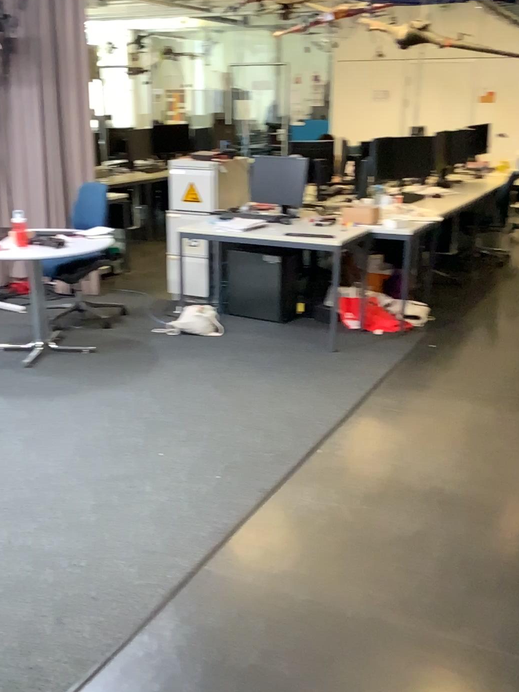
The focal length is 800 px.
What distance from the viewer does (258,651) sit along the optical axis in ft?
7.76

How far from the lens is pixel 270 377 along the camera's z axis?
4.67 m

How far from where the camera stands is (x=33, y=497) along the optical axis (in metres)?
3.24

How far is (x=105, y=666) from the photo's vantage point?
2.27 meters

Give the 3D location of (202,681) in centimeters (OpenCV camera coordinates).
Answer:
(-16, 95, 223)

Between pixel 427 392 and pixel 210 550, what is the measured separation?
6.51 ft

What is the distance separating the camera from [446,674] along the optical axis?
2.28 meters

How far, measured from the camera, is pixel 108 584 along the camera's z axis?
8.76 ft

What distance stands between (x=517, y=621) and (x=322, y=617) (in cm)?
61

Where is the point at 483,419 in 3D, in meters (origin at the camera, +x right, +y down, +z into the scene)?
(1.15, 0.38, 4.12)

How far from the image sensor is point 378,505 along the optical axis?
3243mm

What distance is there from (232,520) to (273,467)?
495mm

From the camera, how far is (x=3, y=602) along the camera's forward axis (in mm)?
2549

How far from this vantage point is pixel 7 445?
373 cm

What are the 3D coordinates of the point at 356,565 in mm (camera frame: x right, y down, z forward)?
(344, 781, 2824)
